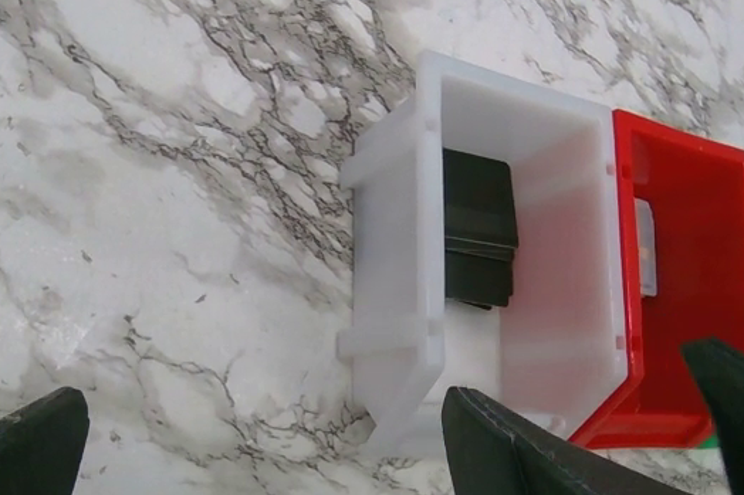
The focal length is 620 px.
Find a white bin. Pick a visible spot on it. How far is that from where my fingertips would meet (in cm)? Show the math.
Where the fingertips would meet: at (267, 401), depth ≈ 14.9 cm
White bin: at (535, 352), depth ≈ 33.9 cm
Forward = object depth - fingertip depth = 33.9 - 14.9 = 19.0 cm
Right of the fingertips ≈ 13.9 cm
Down from the fingertips ≈ -0.3 cm
Distance = √(forward² + right² + down²) = √(19.0² + 13.9² + (-0.3)²) = 23.5 cm
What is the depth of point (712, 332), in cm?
37.1
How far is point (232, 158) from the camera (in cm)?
31.0
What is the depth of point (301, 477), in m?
0.306
